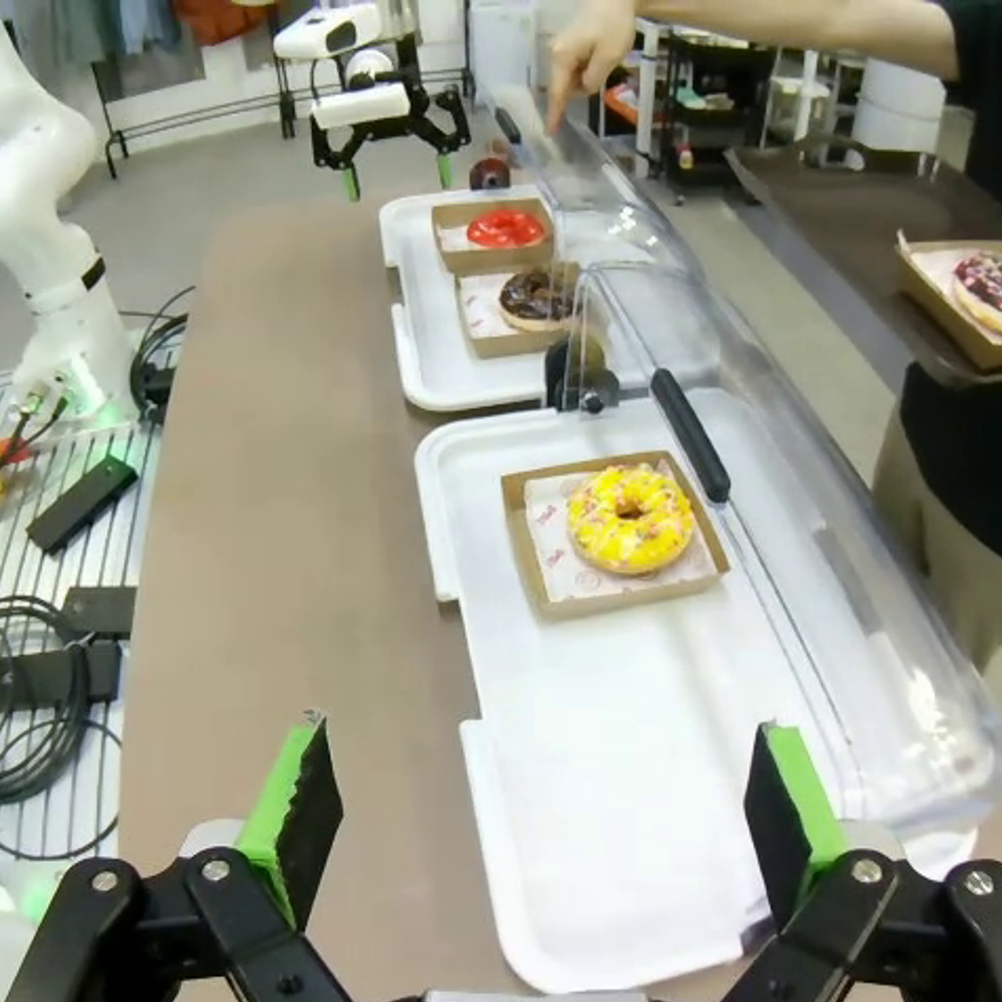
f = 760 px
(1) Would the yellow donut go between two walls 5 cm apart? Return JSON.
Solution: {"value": false}
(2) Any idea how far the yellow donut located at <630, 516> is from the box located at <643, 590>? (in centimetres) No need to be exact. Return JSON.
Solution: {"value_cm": 7}
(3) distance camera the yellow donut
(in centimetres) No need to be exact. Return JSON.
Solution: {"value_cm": 57}
